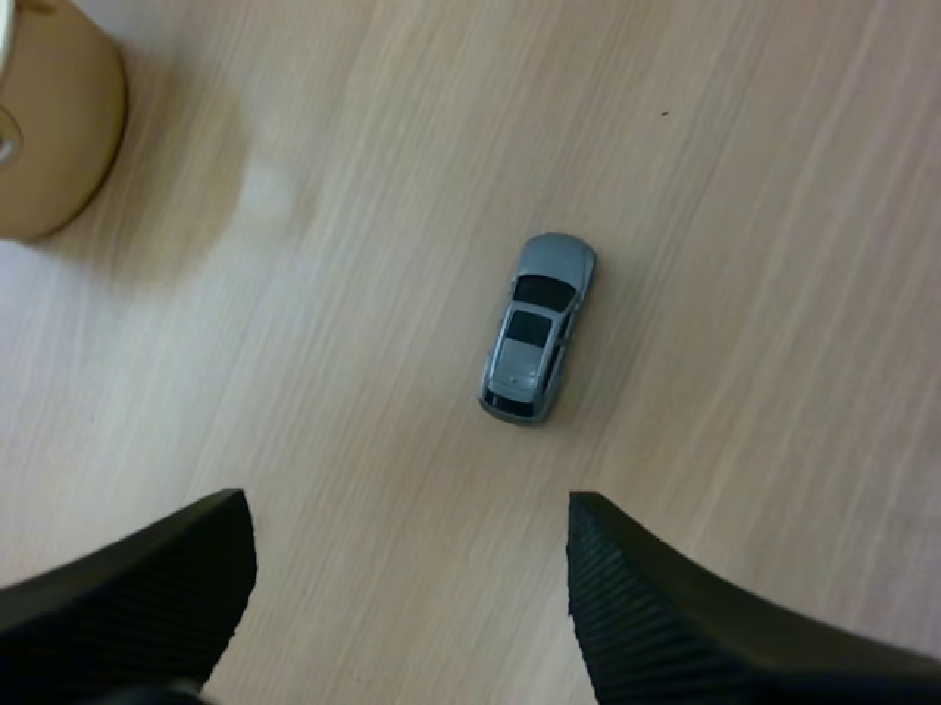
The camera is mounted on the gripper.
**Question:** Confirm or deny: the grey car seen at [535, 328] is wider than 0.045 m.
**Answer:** no

